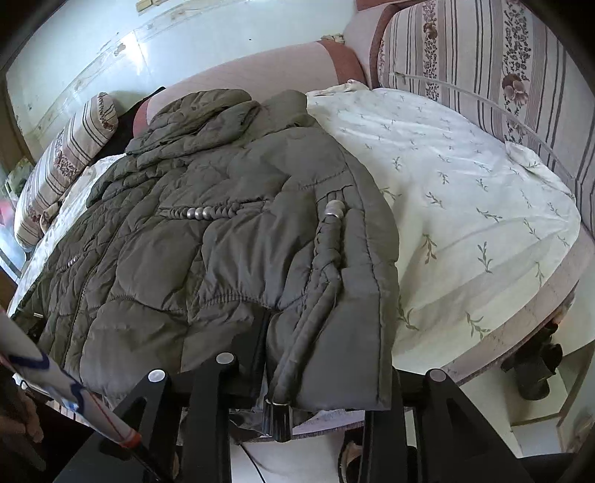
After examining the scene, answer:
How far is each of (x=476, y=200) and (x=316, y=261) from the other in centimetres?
17.6

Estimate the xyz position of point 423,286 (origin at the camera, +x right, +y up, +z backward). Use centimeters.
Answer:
(8.0, -1.9, -12.5)

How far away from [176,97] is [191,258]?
72.1 centimetres

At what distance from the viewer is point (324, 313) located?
3.50 inches

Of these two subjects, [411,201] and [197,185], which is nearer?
[411,201]

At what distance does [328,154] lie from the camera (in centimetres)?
18.3

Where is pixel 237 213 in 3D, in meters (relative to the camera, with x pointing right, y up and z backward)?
(-0.044, 0.034, -0.172)

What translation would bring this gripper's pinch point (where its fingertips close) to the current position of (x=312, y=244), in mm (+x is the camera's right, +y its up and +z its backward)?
(9, 43, 0)

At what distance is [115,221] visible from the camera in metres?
0.234

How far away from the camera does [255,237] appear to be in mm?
143

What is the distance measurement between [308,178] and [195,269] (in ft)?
0.357

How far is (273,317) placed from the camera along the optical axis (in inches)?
4.18

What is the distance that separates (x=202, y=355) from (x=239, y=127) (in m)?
0.303

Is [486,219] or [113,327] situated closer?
[113,327]

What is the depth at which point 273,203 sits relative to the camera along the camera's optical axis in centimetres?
16.3

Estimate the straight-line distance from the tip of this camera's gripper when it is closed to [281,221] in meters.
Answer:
0.061

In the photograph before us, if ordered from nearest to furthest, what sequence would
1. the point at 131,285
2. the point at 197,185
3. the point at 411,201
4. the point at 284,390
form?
the point at 284,390 < the point at 131,285 < the point at 411,201 < the point at 197,185

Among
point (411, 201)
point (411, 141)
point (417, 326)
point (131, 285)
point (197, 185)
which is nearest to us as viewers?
point (417, 326)

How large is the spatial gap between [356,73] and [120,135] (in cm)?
89.3

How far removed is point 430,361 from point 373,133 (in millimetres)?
324

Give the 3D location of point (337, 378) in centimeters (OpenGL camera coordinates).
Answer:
(1.4, -4.1, -6.8)

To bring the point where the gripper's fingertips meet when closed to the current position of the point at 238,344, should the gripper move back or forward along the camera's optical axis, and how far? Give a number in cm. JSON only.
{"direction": "back", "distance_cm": 4.2}

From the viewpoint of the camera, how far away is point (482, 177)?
7.09 inches

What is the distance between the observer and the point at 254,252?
13.5 centimetres

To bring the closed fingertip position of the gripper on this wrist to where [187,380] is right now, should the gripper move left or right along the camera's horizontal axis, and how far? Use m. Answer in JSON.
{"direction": "left", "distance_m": 0.040}

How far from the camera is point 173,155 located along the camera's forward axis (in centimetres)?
30.2

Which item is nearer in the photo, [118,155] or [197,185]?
[197,185]
